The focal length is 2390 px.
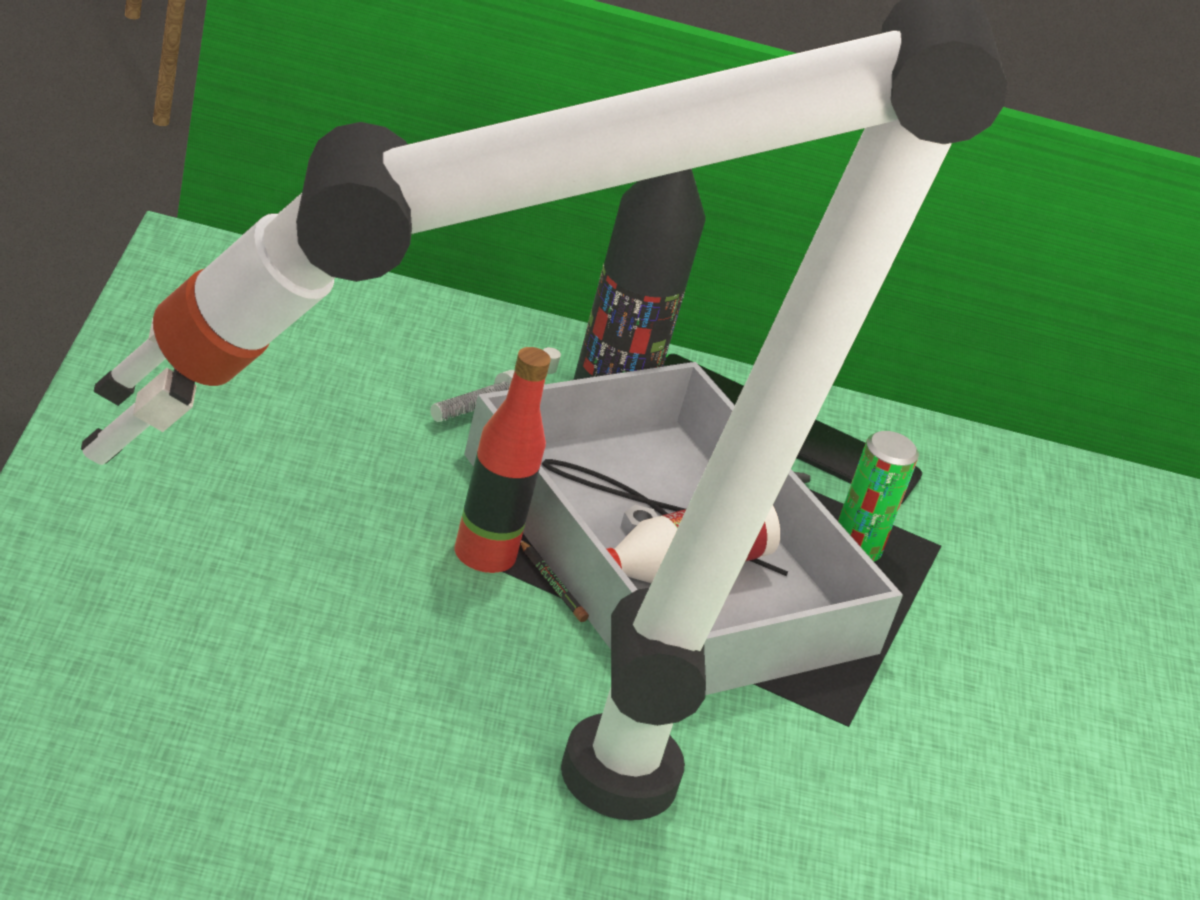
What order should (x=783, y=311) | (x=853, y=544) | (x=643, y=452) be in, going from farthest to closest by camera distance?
1. (x=643, y=452)
2. (x=853, y=544)
3. (x=783, y=311)

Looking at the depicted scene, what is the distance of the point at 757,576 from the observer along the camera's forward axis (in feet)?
7.67

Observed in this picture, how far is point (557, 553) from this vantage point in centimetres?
226.4

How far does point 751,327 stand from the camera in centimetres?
289.2

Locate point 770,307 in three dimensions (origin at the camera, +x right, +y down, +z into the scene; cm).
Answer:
(20.5, -17.2, 287.3)

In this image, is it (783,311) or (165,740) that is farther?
(165,740)

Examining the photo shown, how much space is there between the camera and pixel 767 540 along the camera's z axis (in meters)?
2.31

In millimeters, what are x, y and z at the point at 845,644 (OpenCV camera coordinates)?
(231, 183, 2249)

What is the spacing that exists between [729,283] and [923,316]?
0.23m

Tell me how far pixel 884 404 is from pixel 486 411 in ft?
1.72

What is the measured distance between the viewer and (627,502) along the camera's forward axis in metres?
2.39

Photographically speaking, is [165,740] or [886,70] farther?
[165,740]

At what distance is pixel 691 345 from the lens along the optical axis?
291.6 cm

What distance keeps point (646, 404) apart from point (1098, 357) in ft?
2.20

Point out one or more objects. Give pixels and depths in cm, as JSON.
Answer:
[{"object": "pencil", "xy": [555, 582], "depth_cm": 225.0}]

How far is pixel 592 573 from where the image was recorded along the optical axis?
7.263 ft

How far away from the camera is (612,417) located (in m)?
2.46

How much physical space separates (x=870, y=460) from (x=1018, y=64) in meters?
2.96
